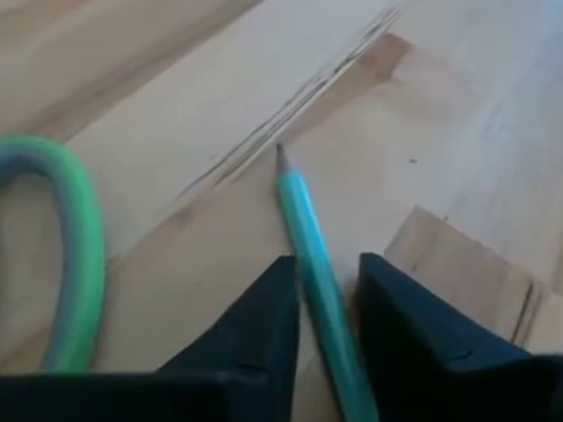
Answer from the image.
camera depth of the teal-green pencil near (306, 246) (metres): 0.115
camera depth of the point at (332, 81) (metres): 0.140
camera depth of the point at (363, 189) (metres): 0.130
